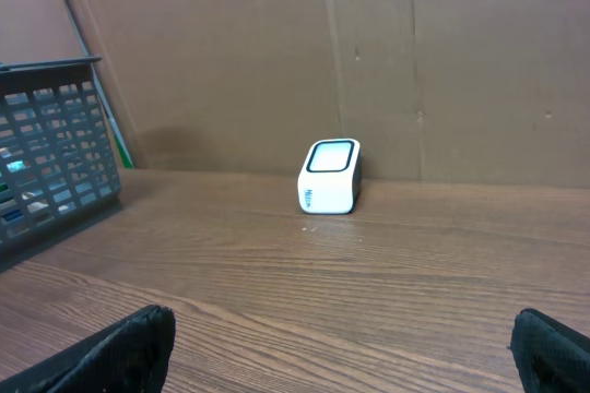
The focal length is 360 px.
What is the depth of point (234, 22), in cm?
66.7
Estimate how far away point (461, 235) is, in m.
0.467
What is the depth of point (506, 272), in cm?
38.8
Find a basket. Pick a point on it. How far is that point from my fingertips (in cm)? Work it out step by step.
Where the fingertips would meet: at (343, 325), depth ≈ 9.5 cm
Basket: at (57, 167), depth ≈ 57.0 cm
Ahead = object depth - fingertip depth = 57.0 - 9.5 = 47.5 cm
Right of the fingertips ≈ -46.6 cm
Down from the fingertips ≈ -8.0 cm
Straight-line distance = sqrt(ahead^2 + right^2 + down^2) = sqrt(47.5^2 + (-46.6)^2 + (-8.0)^2) = 67.0 cm
